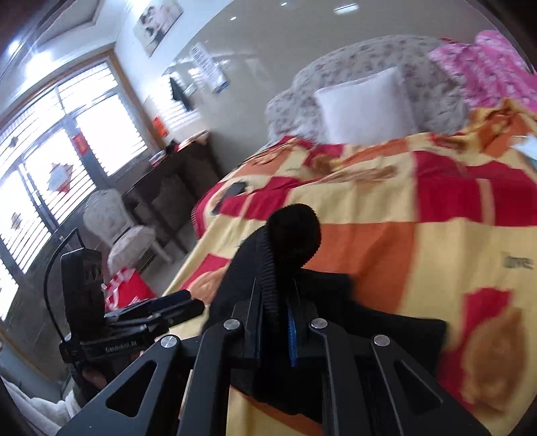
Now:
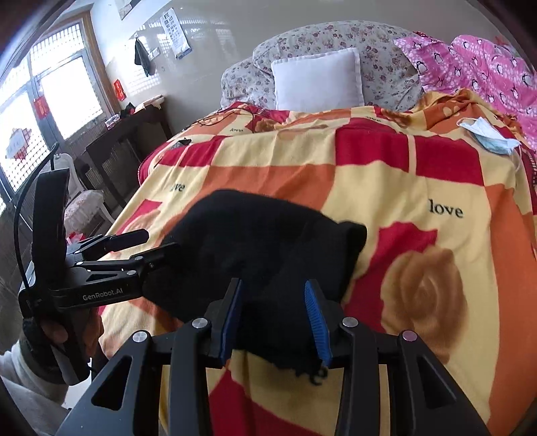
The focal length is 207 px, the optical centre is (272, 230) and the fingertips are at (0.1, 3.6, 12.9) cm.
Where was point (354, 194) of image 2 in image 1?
[440, 257]
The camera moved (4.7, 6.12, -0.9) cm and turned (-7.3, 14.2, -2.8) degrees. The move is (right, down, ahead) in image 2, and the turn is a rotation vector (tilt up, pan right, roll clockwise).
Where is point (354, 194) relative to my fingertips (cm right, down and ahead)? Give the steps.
Match in image 1: (440, 257)
Lens distortion: too large to triangulate
Depth ≈ 24.9 cm
Right of the camera ≈ 10.6 cm
Down from the camera ≈ -4.7 cm
From the fingertips = (right, down, depth) - fingertips = (10.6, -4.7, 24.9) - (0.1, 3.6, 12.9) = (10.5, -8.3, 12.0) cm
Between the fingers? no
